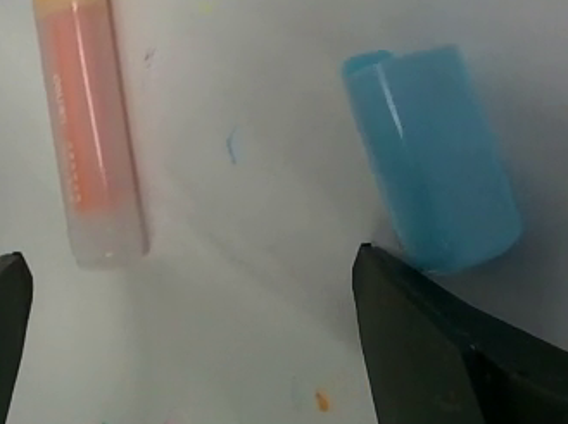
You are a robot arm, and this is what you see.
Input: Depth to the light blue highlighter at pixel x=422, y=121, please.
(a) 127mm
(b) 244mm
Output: a
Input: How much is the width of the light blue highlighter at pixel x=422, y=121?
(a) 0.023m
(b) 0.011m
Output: a
